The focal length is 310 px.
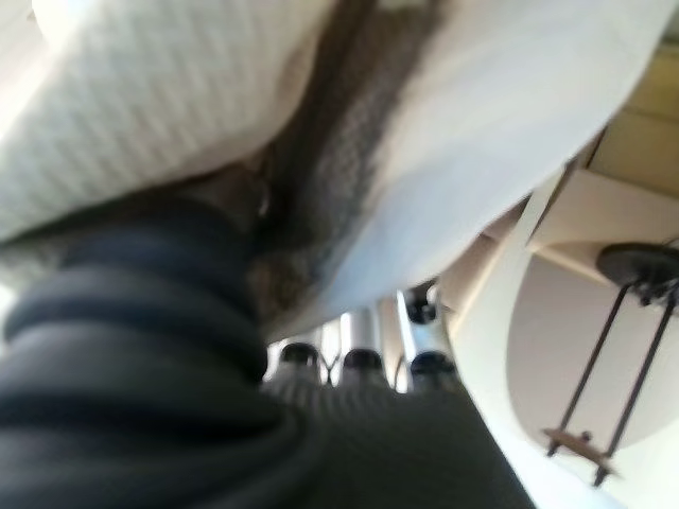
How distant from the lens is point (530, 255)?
80.1cm

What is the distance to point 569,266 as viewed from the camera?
76.1cm

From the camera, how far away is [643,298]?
0.629m

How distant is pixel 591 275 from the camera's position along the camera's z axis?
73.7 centimetres
